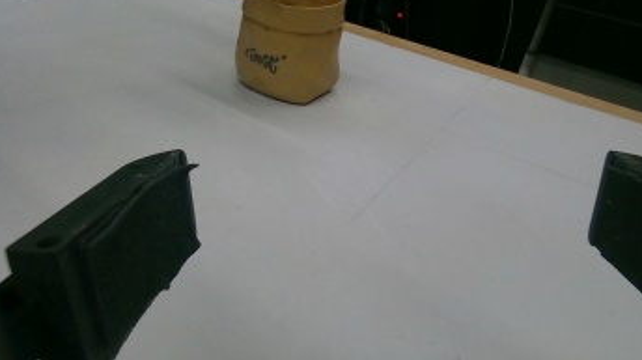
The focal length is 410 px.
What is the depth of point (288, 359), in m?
0.15
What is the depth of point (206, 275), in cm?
17.6
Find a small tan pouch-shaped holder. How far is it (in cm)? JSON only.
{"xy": [290, 25], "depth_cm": 28.4}
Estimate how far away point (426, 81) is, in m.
0.40
